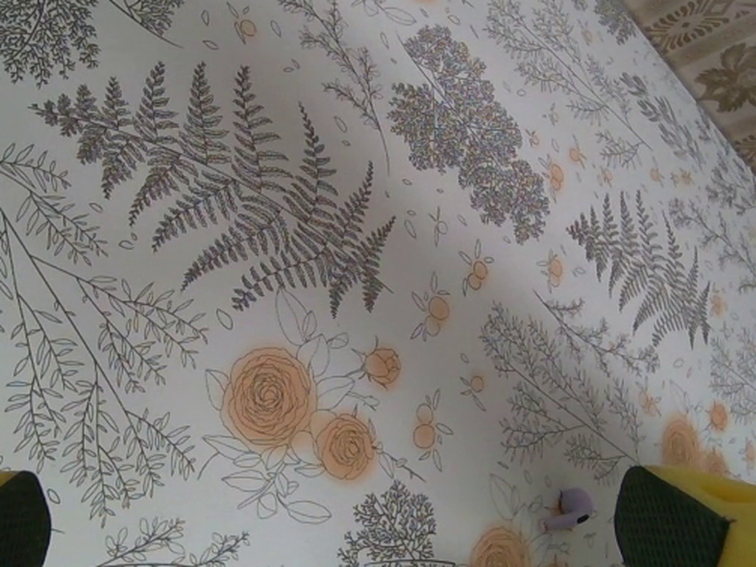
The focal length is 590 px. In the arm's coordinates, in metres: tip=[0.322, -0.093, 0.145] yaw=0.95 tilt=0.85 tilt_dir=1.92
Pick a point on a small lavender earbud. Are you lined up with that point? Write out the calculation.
Small lavender earbud: pixel (567, 510)
Where the gripper would land if lowered straight down: (124, 452)
Error right in the image ≈ 0.225 m
Error up in the image ≈ -0.040 m
Image right, in the arm's axes = (cos(yaw), sin(yaw)) = (cos(0.95), sin(0.95)) = (0.582, 0.813)
Image up, in the arm's axes = (-sin(yaw), cos(yaw)) = (-0.813, 0.582)
Move = error right * image right + error up * image up = 0.225 * (0.582, 0.813) + (-0.040) * (-0.813, 0.582) = (0.163, 0.160) m
Target = tip + move = (0.322, -0.093) + (0.163, 0.160) = (0.485, 0.067) m
Distance to move = sqrt(0.163^2 + 0.160^2) = 0.228 m
Lined up (within 0.02 m)? 0.228 >= 0.02, so no
